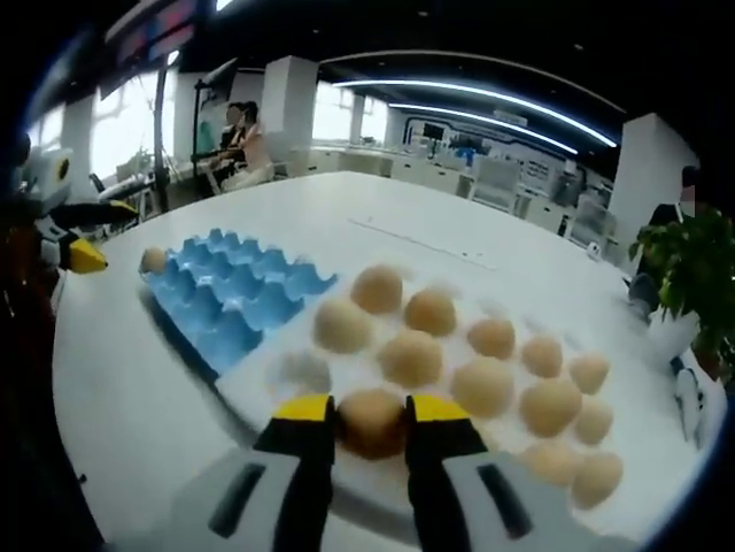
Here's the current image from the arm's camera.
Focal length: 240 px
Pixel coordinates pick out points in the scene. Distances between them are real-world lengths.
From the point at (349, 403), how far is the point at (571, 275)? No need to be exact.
~0.55 m.
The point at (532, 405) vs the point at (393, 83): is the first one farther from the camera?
No.
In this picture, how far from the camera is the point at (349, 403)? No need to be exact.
~0.11 m.
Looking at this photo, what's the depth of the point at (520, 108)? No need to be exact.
~3.52 m.
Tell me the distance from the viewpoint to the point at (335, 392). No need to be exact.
~0.13 m.
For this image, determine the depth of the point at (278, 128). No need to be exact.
~3.21 m.
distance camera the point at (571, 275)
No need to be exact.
~0.40 m.
